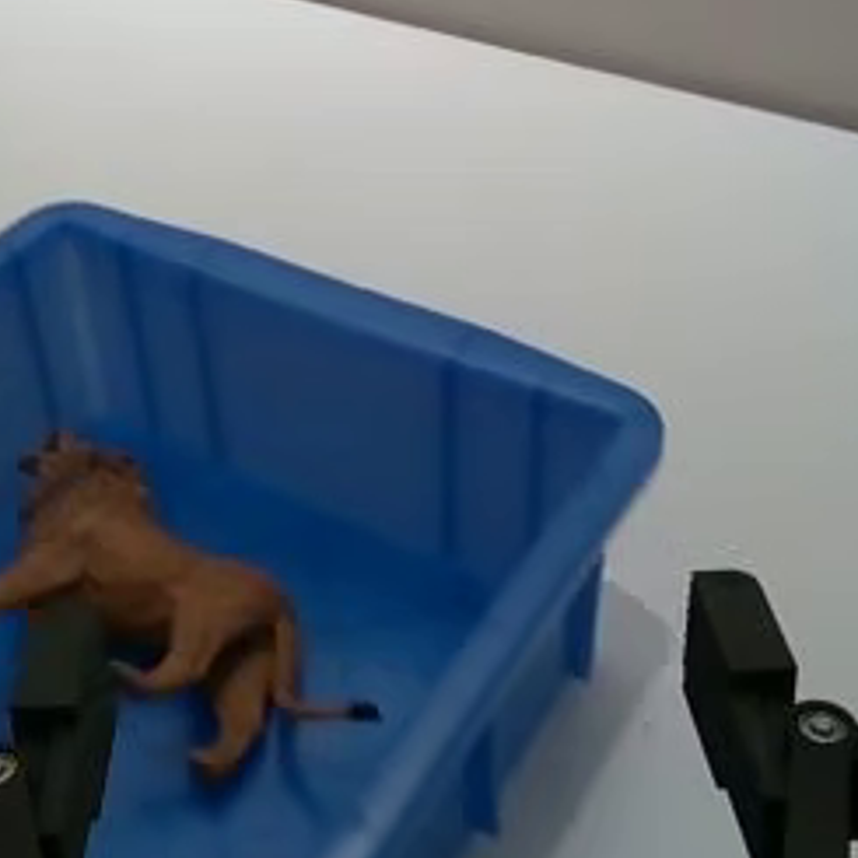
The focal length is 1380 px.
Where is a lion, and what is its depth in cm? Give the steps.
Location: (138, 593)
Opposite edges: (21, 526), (324, 716)
Size in pixels = sqrt((324 - 21)^2 + (716 - 526)^2) = 358 px
True size: about 8.5 cm
Distance from the camera = focal length * true size / size in pixels = 1380 * 8.5 / 358 = 32.8 cm
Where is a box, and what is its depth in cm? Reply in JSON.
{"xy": [365, 337], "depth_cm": 32.7}
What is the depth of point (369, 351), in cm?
32.9
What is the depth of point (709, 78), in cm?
55.6
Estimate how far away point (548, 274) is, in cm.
46.1
